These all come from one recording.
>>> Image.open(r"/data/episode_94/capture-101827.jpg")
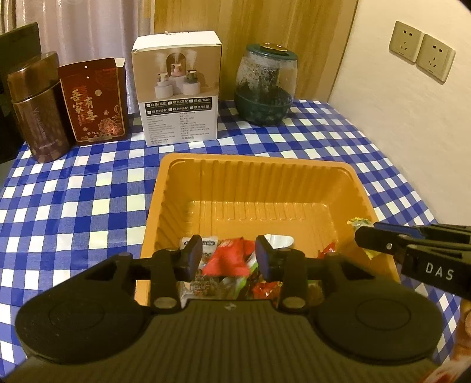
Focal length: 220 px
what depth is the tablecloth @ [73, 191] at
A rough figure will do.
It's 291 millimetres away.
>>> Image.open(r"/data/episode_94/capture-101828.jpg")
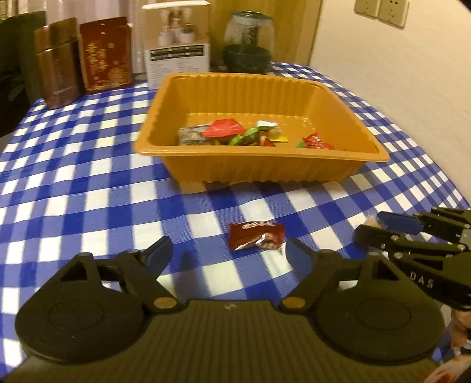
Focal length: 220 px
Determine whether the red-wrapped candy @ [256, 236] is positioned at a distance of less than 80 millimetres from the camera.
no
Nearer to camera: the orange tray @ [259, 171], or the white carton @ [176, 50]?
It looks like the orange tray is nearer.
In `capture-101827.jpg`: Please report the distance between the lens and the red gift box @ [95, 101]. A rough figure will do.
About 309 millimetres.
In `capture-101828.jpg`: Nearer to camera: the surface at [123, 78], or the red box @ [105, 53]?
The red box @ [105, 53] is nearer.
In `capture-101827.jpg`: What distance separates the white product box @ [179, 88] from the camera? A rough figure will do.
Depth: 316 millimetres.
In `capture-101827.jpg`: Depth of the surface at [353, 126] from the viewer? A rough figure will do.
Roughly 532 millimetres from the viewpoint.
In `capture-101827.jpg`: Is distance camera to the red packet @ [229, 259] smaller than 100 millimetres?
no
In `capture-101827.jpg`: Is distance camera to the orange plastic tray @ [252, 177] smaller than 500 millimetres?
yes
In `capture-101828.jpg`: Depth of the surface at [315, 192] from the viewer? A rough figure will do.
I'd say 248 millimetres.
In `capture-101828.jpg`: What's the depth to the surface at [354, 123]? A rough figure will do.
Roughly 258 millimetres.
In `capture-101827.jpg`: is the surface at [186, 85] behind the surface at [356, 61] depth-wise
no
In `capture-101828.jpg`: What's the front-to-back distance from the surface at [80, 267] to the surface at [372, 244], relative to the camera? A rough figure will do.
Close to 92 millimetres.
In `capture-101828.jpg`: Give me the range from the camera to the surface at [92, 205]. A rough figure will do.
Somewhere near 206 millimetres.
